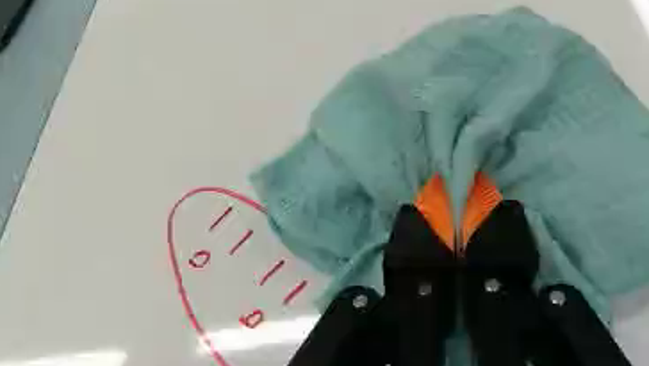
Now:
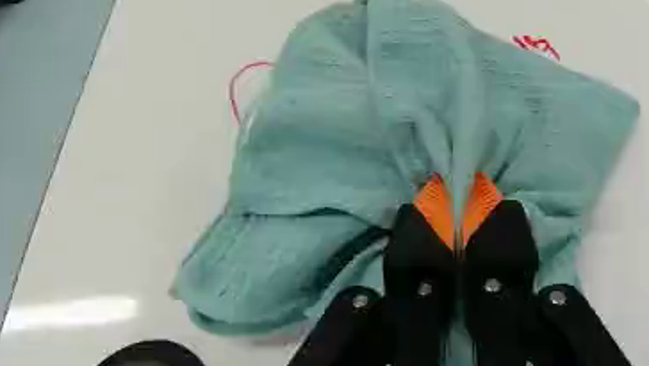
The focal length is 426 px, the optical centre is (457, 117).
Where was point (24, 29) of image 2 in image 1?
[3, 79]
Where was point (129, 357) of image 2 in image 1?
out of view
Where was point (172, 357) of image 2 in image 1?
out of view
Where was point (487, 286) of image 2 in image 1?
on the gripper
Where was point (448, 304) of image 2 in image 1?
on the gripper
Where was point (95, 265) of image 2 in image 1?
out of view
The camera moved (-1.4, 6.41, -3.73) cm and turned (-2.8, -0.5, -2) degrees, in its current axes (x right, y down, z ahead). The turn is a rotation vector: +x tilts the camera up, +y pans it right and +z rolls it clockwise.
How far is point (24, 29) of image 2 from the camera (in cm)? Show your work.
Match in image 1: (3, 79)
Lens distortion: too large to triangulate
Depth by eye ≈ 161.5 cm
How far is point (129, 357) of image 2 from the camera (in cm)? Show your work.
Match in image 1: out of view, so can't triangulate
Depth by eye ≈ 19.2 cm
